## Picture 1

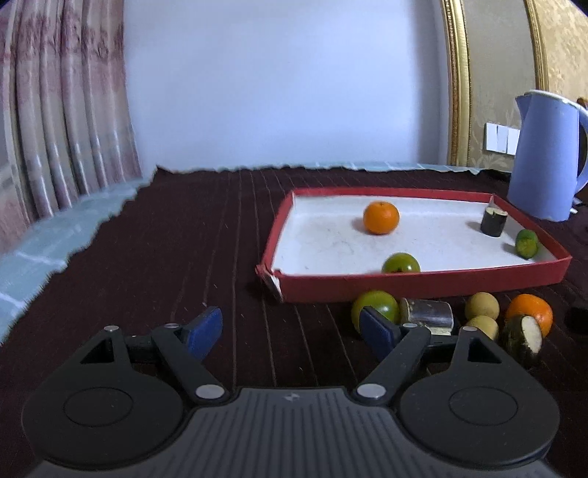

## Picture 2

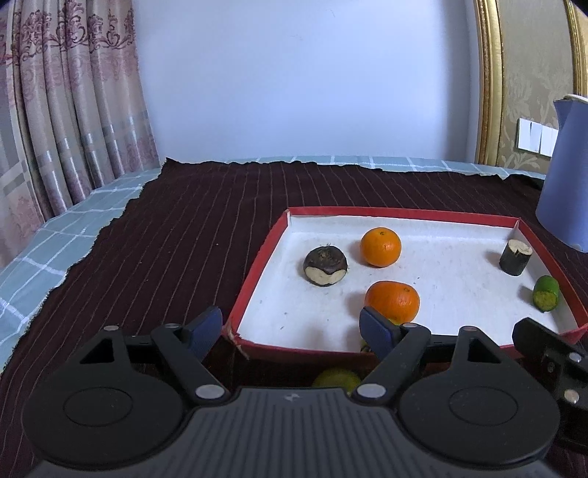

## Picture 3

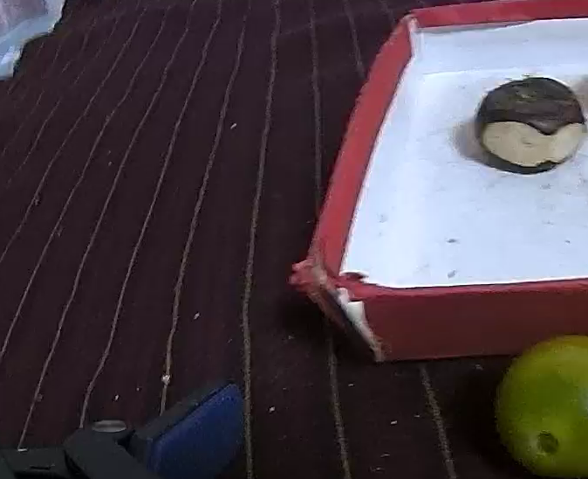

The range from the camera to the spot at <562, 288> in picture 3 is 13.5cm.
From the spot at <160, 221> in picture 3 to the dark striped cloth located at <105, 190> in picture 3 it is 5.0cm.
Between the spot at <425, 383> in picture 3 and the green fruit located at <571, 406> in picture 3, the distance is 5.1cm.
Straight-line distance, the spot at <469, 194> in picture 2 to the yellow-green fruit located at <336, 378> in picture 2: 41.7cm.
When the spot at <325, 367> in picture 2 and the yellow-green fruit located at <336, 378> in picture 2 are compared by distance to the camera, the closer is the yellow-green fruit located at <336, 378> in picture 2.
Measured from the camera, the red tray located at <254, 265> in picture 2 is 24.4cm away.
